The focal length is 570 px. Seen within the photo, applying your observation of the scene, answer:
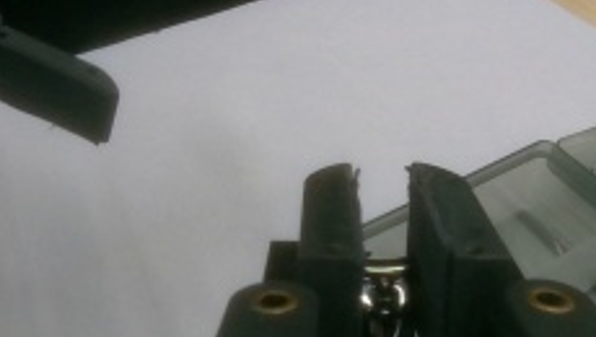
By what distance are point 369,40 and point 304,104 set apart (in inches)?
2.92

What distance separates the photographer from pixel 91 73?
0.176 meters

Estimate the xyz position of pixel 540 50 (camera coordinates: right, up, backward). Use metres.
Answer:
(0.149, 0.073, -0.339)

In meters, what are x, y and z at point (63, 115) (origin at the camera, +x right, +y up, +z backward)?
(-0.073, 0.017, -0.181)

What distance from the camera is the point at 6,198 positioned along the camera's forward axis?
28.0cm

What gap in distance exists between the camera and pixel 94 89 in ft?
0.572

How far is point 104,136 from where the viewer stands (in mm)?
185

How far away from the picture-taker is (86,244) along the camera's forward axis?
257mm

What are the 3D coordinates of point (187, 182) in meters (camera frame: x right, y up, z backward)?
(-0.053, -0.007, -0.280)

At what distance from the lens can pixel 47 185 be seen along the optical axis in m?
0.284

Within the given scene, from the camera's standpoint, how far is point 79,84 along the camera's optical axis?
0.174 metres

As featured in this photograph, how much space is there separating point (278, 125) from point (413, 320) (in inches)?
8.95

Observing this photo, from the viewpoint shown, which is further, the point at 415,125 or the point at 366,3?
the point at 366,3

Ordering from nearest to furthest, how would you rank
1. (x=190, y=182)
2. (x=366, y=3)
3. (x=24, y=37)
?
1. (x=24, y=37)
2. (x=190, y=182)
3. (x=366, y=3)

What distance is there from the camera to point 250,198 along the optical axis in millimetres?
271

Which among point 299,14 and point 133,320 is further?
point 299,14

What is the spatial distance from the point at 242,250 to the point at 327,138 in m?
0.080

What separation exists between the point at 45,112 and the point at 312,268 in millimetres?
137

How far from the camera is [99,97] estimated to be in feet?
0.575

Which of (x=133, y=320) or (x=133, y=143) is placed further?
(x=133, y=143)

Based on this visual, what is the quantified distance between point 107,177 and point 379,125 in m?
0.142

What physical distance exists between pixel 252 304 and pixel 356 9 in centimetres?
34.1

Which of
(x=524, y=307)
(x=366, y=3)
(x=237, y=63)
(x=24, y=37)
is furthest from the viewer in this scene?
(x=366, y=3)
